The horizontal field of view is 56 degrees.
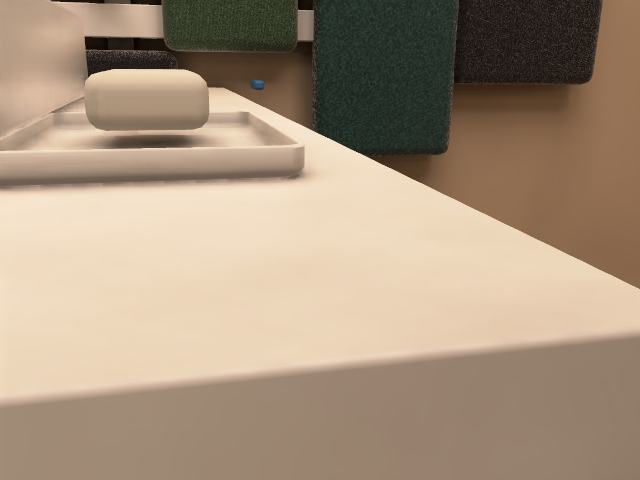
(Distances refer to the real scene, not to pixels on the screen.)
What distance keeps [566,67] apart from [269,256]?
1.140 m

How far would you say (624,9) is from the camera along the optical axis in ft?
4.007

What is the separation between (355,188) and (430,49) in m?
0.903

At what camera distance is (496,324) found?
0.117 m

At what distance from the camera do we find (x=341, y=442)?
0.106 meters

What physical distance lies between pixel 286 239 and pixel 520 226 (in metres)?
1.217

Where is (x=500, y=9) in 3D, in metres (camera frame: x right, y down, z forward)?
(0.320, -0.408, 1.076)

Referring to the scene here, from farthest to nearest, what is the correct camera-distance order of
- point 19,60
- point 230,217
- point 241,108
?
point 241,108 → point 19,60 → point 230,217

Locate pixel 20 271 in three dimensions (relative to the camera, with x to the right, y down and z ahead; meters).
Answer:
(-0.070, 0.007, 0.142)

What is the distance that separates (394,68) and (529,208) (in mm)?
459

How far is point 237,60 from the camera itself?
107.0 cm

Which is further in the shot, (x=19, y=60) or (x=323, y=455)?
(x=19, y=60)

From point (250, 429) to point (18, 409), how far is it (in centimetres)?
3.6

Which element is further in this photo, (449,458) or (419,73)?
(419,73)

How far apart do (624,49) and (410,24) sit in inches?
20.10

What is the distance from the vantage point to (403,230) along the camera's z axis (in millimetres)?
181

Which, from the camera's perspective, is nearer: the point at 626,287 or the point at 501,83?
the point at 626,287

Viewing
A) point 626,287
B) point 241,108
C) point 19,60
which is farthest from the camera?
point 241,108

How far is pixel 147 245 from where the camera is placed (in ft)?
0.534

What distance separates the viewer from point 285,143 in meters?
0.289

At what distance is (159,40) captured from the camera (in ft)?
3.382

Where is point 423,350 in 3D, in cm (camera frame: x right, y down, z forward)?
(1.8, 1.9, 10.6)

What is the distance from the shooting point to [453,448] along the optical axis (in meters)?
0.113
